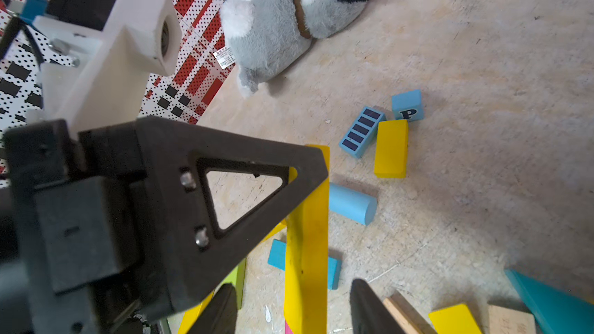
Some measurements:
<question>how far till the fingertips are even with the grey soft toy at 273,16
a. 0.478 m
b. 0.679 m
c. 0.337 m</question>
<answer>c</answer>
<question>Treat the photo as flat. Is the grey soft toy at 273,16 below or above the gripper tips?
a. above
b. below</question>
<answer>a</answer>
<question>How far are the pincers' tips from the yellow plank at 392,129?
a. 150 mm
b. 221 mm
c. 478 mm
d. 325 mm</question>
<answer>b</answer>
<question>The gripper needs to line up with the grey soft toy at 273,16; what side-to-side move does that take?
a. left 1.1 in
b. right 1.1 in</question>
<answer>a</answer>
